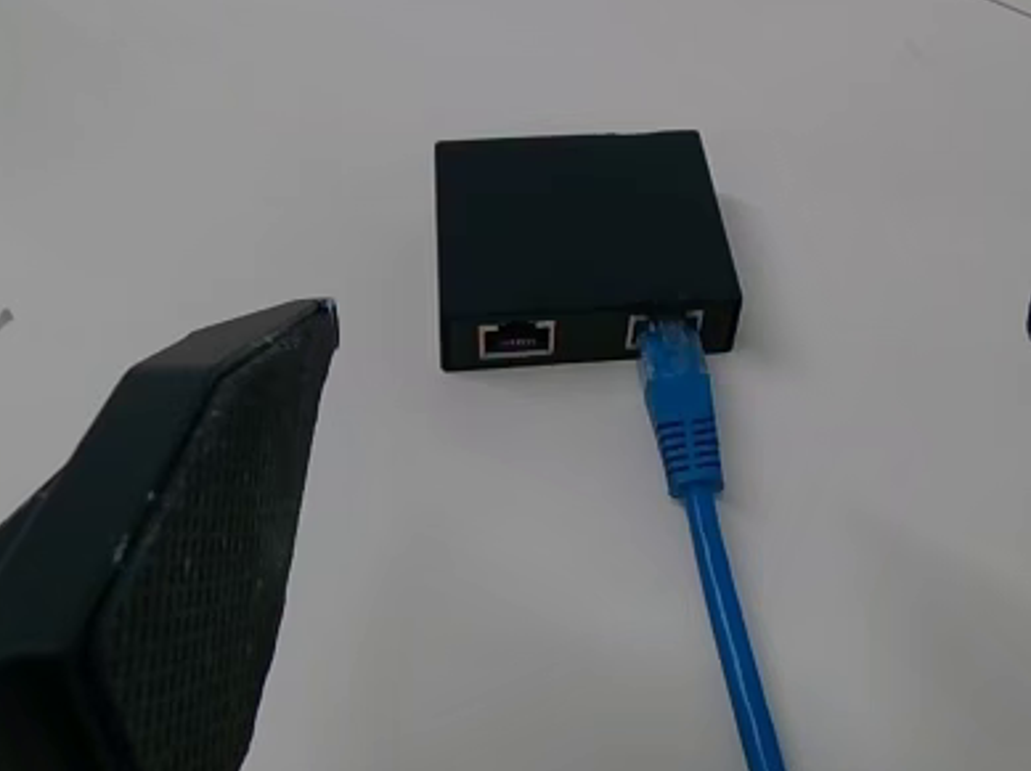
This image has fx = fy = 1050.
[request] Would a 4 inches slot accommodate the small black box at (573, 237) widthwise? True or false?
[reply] true
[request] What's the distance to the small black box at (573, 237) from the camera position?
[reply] 203 millimetres
